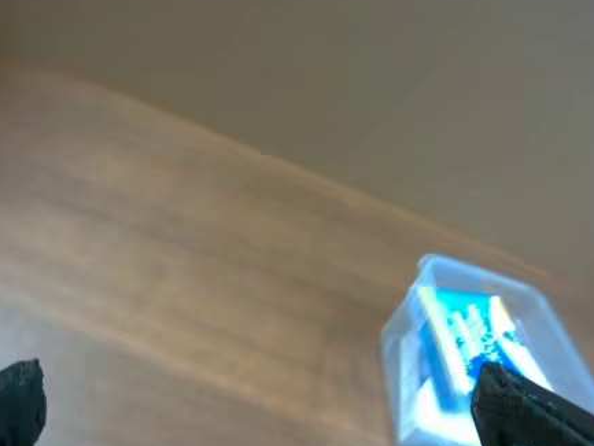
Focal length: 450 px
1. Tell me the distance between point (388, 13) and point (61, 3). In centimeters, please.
Around 42.8 cm, point to point.
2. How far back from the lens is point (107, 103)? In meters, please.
0.595 m from the camera.
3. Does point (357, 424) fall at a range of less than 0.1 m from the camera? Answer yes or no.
No
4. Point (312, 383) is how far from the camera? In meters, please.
Maybe 0.380 m.
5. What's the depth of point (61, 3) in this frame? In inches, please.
That's 22.5 in.
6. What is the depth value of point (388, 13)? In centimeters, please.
Around 53.5 cm.
